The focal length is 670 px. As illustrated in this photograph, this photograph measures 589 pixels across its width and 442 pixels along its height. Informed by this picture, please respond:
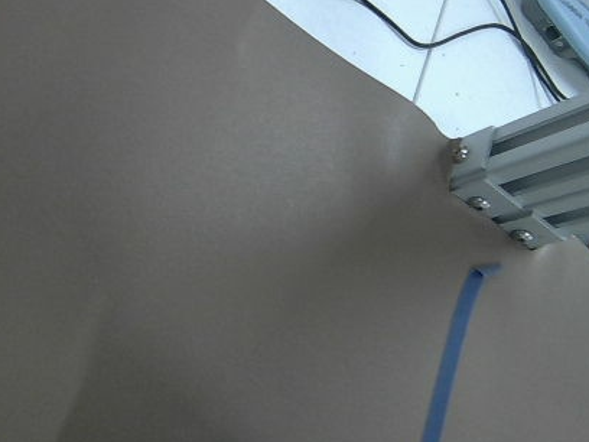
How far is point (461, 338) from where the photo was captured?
1.081ft

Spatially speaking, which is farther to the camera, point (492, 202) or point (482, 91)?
point (482, 91)

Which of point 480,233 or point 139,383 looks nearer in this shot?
point 139,383

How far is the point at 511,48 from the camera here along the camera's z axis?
59.0cm

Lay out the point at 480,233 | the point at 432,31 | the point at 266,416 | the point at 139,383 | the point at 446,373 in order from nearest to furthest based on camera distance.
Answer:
the point at 139,383
the point at 266,416
the point at 446,373
the point at 480,233
the point at 432,31

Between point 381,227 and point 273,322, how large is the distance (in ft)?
0.250

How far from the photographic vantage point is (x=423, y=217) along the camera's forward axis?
333mm

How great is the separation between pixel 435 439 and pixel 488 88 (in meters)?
0.337

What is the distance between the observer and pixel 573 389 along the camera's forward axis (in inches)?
14.45

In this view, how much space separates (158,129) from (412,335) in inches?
5.80

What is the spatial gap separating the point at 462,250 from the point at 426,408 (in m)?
0.081

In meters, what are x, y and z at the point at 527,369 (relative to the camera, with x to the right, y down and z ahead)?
(0.116, 0.074, 0.351)

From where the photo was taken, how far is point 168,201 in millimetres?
258

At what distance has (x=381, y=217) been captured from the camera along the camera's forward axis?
318 millimetres

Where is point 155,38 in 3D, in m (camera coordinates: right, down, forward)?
(-0.057, -0.075, 0.270)

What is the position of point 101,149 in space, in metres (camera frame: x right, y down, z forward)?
(-0.072, -0.027, 0.247)

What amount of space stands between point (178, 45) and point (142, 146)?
0.050 metres

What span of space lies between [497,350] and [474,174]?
87 mm

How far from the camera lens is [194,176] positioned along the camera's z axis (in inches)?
10.49

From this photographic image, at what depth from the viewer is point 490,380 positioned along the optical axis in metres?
0.334

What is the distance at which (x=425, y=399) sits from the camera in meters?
0.309

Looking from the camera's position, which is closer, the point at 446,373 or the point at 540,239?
the point at 446,373

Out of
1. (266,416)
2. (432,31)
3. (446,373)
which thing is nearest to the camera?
(266,416)
